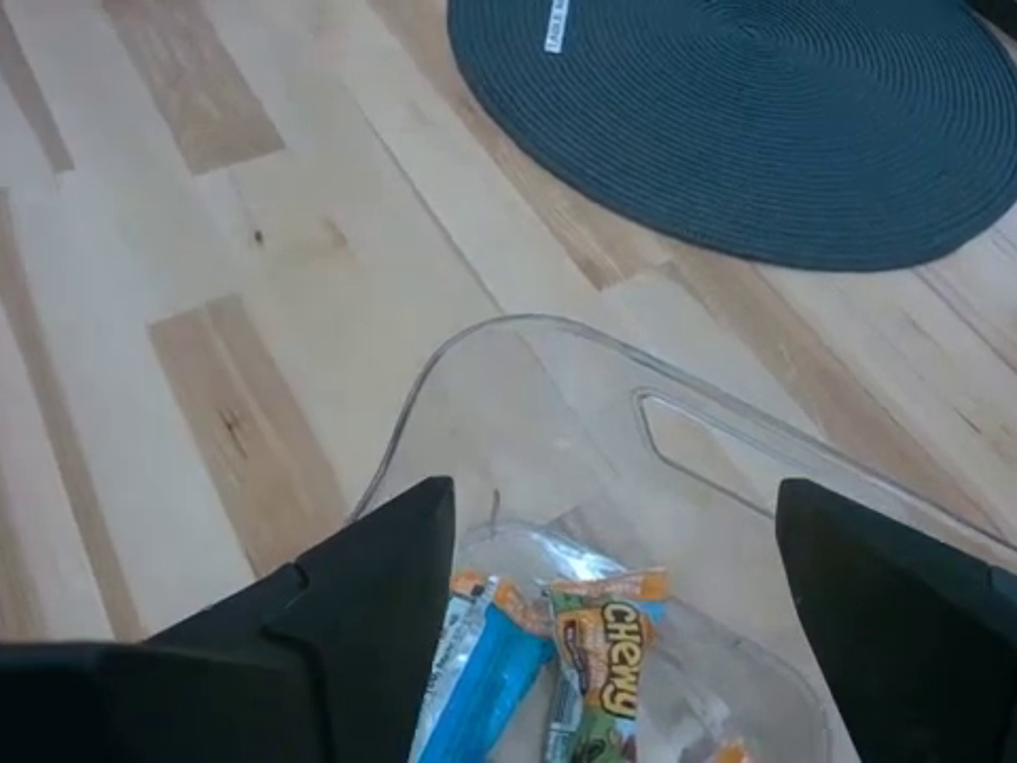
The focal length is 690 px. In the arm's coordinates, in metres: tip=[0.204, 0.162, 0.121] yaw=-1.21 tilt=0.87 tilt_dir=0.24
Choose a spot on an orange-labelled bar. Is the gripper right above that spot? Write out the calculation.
Orange-labelled bar: at (604, 658)
Going straight down, the gripper lands at: (526, 636)
Gap right in the picture ≈ 0.024 m
Gap up in the picture ≈ -0.008 m
Picture right, in the arm's axes = (cos(yaw), sin(yaw)) = (cos(-1.21), sin(-1.21)) = (0.353, -0.936)
Picture up, in the arm's axes = (-sin(yaw), cos(yaw)) = (0.936, 0.353)
Move = gap right * picture right + gap up * picture up = 0.024 * (0.353, -0.936) + (-0.008) * (0.936, 0.353) = (0.001, -0.025) m
Target = tip + move = (0.204, 0.162) + (0.001, -0.025) = (0.205, 0.137) m
Length of the move = sqrt(0.001^2 + (-0.025)^2) = 0.025 m
Lined up (within 0.02 m)? 0.025 >= 0.02, so no
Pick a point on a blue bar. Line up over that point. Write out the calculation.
Blue bar: at (490, 668)
Going straight down, the gripper lands at: (526, 636)
Gap right in the picture ≈ -0.012 m
Gap up in the picture ≈ -0.012 m
Picture right, in the arm's axes = (cos(yaw), sin(yaw)) = (cos(-1.21), sin(-1.21)) = (0.353, -0.936)
Picture up, in the arm's axes = (-sin(yaw), cos(yaw)) = (0.936, 0.353)
Move = gap right * picture right + gap up * picture up = -0.012 * (0.353, -0.936) + (-0.012) * (0.936, 0.353) = (-0.015, 0.007) m
Target = tip + move = (0.204, 0.162) + (-0.015, 0.007) = (0.189, 0.169) m
Length of the move = sqrt((-0.015)^2 + 0.007^2) = 0.017 m
Lined up already (within 0.02 m)? 0.017 < 0.02, so yes
